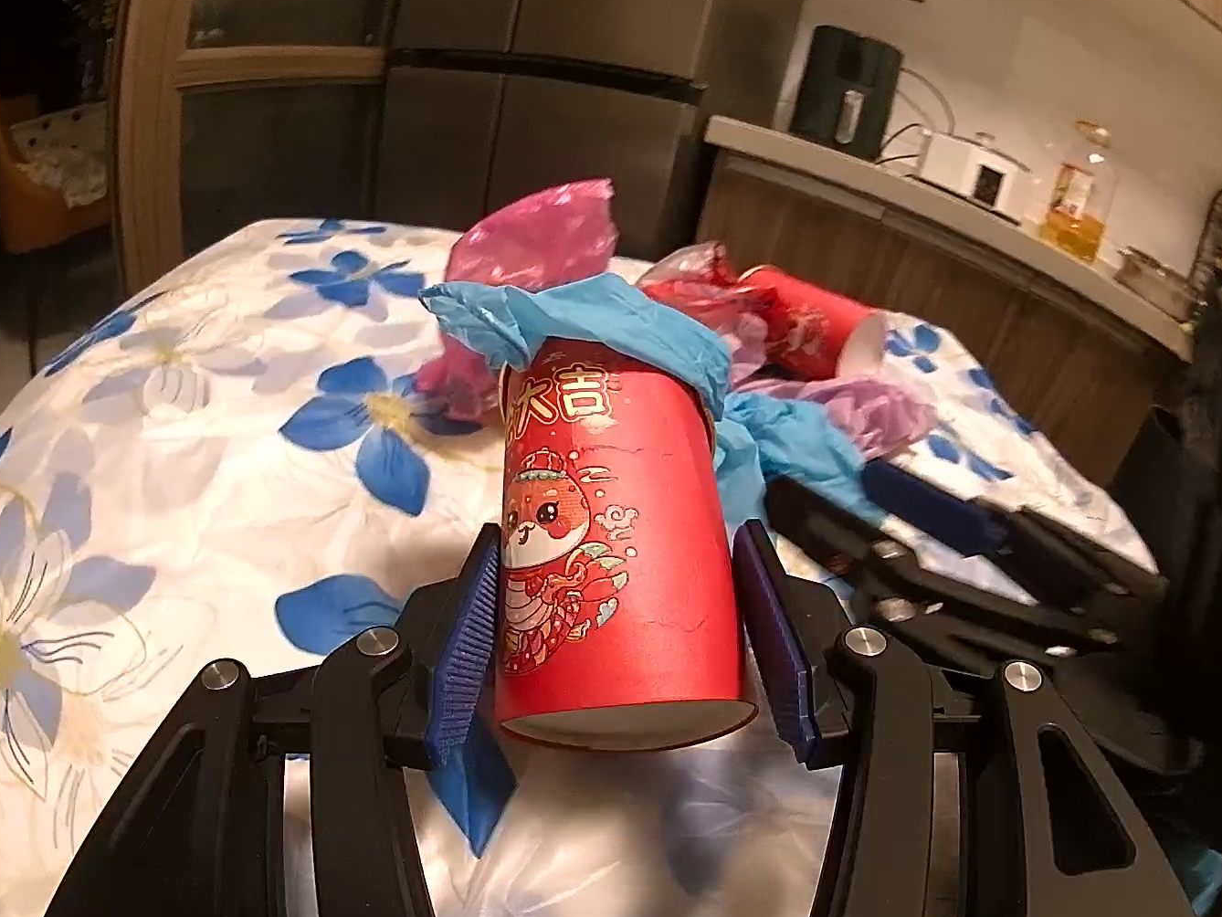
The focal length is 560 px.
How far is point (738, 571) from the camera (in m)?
0.109
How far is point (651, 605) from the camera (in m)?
0.090
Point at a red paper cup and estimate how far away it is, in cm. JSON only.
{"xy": [616, 616], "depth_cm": 8.8}
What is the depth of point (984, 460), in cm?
34.3
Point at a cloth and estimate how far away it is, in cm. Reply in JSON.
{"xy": [195, 517], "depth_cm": 15.0}
